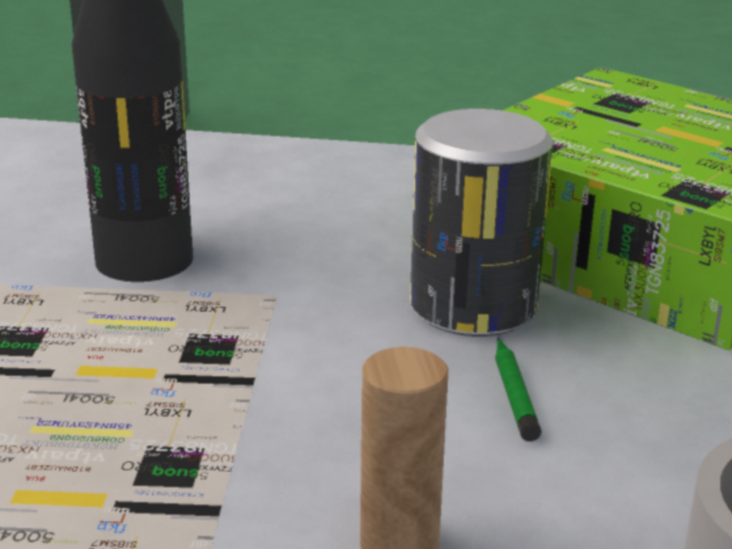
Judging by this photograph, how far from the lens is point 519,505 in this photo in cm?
53.2

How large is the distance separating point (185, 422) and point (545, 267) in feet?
0.814

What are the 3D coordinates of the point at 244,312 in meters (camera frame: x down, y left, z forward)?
(0.022, 0.070, 0.685)

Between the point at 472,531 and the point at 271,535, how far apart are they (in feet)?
0.285

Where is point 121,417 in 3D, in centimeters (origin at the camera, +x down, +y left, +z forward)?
(7.0, 12.1, 59.0)

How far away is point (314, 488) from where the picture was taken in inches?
21.34

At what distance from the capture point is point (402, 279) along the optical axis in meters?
0.724

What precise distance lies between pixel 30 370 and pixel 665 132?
402 millimetres

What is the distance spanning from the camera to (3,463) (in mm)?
556

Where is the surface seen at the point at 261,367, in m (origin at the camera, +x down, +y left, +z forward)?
(0.049, 0.056, 0.633)

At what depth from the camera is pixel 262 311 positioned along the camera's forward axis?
68.7cm

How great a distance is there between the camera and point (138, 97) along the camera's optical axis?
0.665 m

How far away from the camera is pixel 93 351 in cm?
64.5

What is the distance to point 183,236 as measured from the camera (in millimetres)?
722

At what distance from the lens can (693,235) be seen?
2.107 ft
